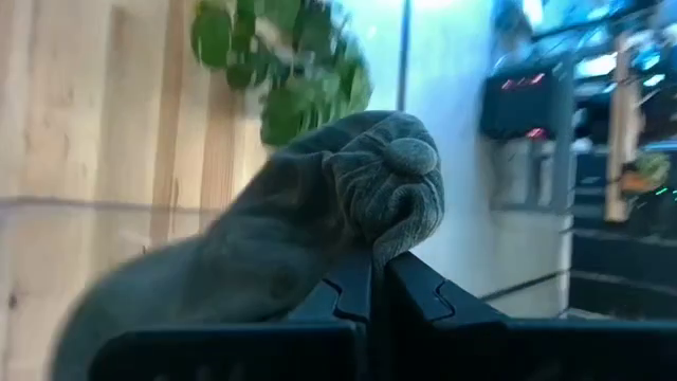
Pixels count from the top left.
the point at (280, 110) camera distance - 28.9 cm
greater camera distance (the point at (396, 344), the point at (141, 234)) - The point at (141, 234)
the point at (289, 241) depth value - 12.0 cm
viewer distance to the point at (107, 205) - 28.9 cm
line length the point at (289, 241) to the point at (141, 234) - 25.1 cm
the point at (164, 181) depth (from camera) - 32.0 cm
